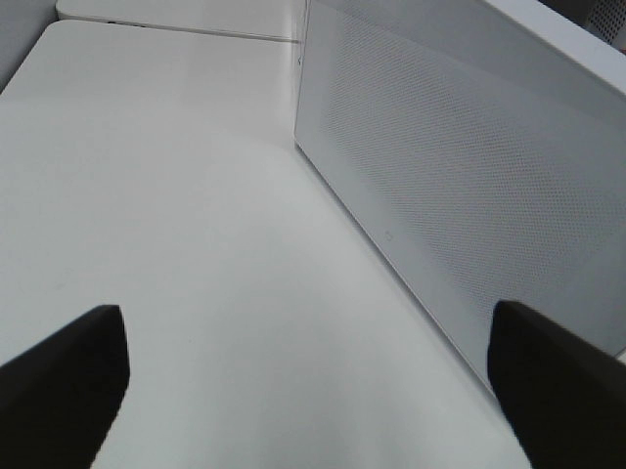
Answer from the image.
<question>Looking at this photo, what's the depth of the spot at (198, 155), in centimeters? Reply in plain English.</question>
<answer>The estimated depth of the spot at (198, 155) from the camera is 52.0 centimeters.</answer>
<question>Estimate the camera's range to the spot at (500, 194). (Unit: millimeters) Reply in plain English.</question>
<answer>The estimated depth of the spot at (500, 194) from the camera is 299 millimeters.</answer>
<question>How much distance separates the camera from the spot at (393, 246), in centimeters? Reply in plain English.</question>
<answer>Seen from the camera, the spot at (393, 246) lies at a depth of 43.2 centimeters.</answer>
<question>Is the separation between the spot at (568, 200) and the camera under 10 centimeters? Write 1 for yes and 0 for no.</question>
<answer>0</answer>
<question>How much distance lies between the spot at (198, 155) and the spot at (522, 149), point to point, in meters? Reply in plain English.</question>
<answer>The spot at (522, 149) lies at a distance from the spot at (198, 155) of about 0.345 meters.</answer>
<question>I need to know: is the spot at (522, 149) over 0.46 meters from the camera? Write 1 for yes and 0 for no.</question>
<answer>0</answer>
